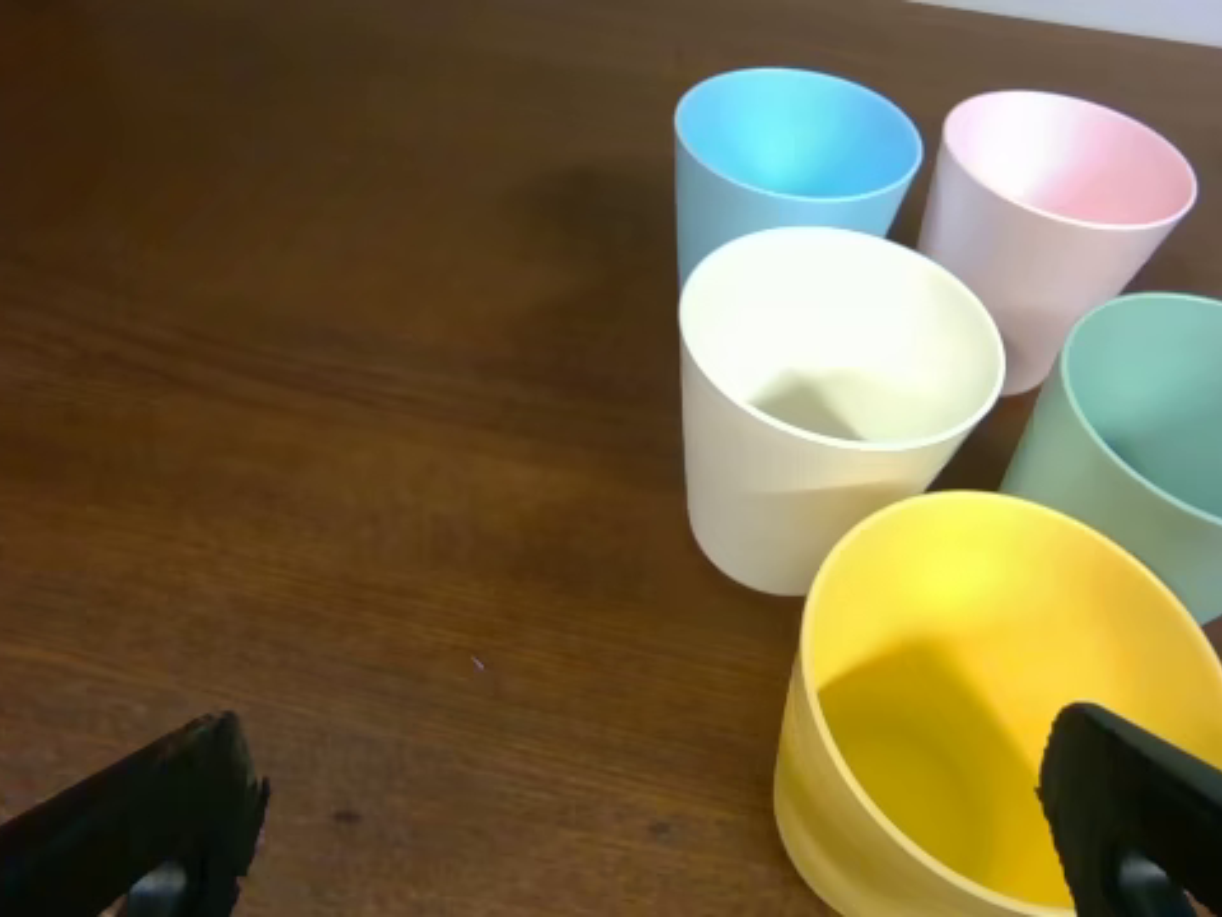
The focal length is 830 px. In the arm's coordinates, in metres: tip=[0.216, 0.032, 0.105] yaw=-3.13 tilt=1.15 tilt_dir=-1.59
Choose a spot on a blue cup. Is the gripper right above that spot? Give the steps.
Blue cup: pixel (795, 143)
Spot straight below the gripper: below the image
Offset right in the image ~ 0.050 m
Offset up in the image ~ 0.231 m
Image right, in the arm's axes = (cos(yaw), sin(yaw)) = (cos(-3.13), sin(-3.13)) = (-1.000, -0.012)
Image up, in the arm's axes = (-sin(yaw), cos(yaw)) = (0.012, -1.000)
Move = offset right * image right + offset up * image up = 0.050 * (-1.000, -0.012) + 0.231 * (0.012, -1.000) = (-0.047, -0.232) m
Target = tip + move = (0.216, 0.032) + (-0.047, -0.232) = (0.169, -0.200) m
Distance to move = sqrt((-0.047)**2 + (-0.232)**2) = 0.237 m
Lined up (within 0.02 m)? 0.237 >= 0.02, so no
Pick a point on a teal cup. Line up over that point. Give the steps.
Teal cup: pixel (1213, 444)
Spot straight below the gripper: below the image
Offset right in the image ~ 0.161 m
Offset up in the image ~ 0.117 m
Image right, in the arm's axes = (cos(yaw), sin(yaw)) = (cos(-3.13), sin(-3.13)) = (-1.000, -0.012)
Image up, in the arm's axes = (-sin(yaw), cos(yaw)) = (0.012, -1.000)
Move = offset right * image right + offset up * image up = 0.161 * (-1.000, -0.012) + 0.117 * (0.012, -1.000) = (-0.160, -0.119) m
Target = tip + move = (0.216, 0.032) + (-0.160, -0.119) = (0.056, -0.087) m
Distance to move = sqrt((-0.160)**2 + (-0.119)**2) = 0.199 m
Lined up before moving (within 0.02 m)? 0.199 >= 0.02, so no
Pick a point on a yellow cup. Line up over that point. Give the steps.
Yellow cup: pixel (989, 615)
Spot straight below the gripper: below the image
Offset right in the image ~ 0.079 m
Offset up in the image ~ 0.057 m
Image right, in the arm's axes = (cos(yaw), sin(yaw)) = (cos(-3.13), sin(-3.13)) = (-1.000, -0.012)
Image up, in the arm's axes = (-sin(yaw), cos(yaw)) = (0.012, -1.000)
Move = offset right * image right + offset up * image up = 0.079 * (-1.000, -0.012) + 0.057 * (0.012, -1.000) = (-0.078, -0.058) m
Target = tip + move = (0.216, 0.032) + (-0.078, -0.058) = (0.138, -0.026) m
Distance to move = sqrt((-0.078)**2 + (-0.058)**2) = 0.097 m
Lined up before moving (within 0.02 m)? 0.097 >= 0.02, so no
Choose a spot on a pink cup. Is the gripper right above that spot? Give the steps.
Pink cup: pixel (1039, 258)
Spot straight below the gripper: below the image
Offset right in the image ~ 0.115 m
Offset up in the image ~ 0.167 m
Image right, in the arm's axes = (cos(yaw), sin(yaw)) = (cos(-3.13), sin(-3.13)) = (-1.000, -0.012)
Image up, in the arm's axes = (-sin(yaw), cos(yaw)) = (0.012, -1.000)
Move = offset right * image right + offset up * image up = 0.115 * (-1.000, -0.012) + 0.167 * (0.012, -1.000) = (-0.113, -0.168) m
Target = tip + move = (0.216, 0.032) + (-0.113, -0.168) = (0.103, -0.136) m
Distance to move = sqrt((-0.113)**2 + (-0.168)**2) = 0.202 m
Lined up (within 0.02 m)? 0.202 >= 0.02, so no
